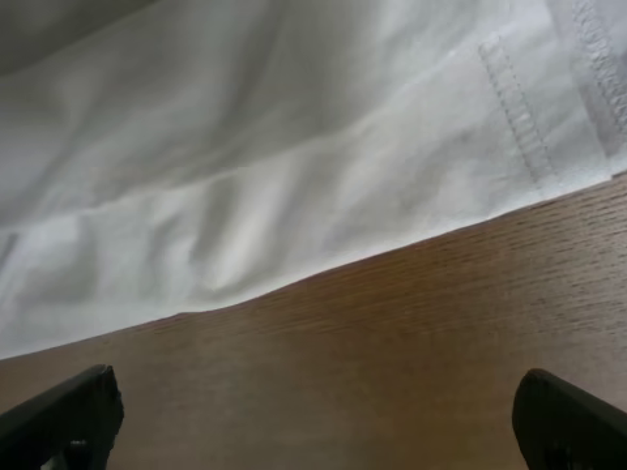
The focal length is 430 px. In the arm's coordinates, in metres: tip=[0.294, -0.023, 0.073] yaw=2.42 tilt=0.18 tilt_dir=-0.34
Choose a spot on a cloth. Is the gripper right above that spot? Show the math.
Cloth: pixel (174, 152)
Where the gripper would land: (353, 222)
Gap right in the image ≈ -0.072 m
Gap up in the image ≈ 0.024 m
Image right, in the arm's axes = (cos(yaw), sin(yaw)) = (cos(2.42), sin(2.42)) = (-0.751, 0.661)
Image up, in the arm's axes = (-sin(yaw), cos(yaw)) = (-0.661, -0.751)
Move = gap right × image right + gap up × image up = -0.072 × (-0.751, 0.661) + 0.024 × (-0.661, -0.751) = (0.038, -0.066) m
Target = tip + move = (0.294, -0.023) + (0.038, -0.066) = (0.332, -0.089) m
Length of the move = √(0.038² + (-0.066)²) = 0.076 m
Lined up (within 0.02 m)? 0.076 ≥ 0.02, so no
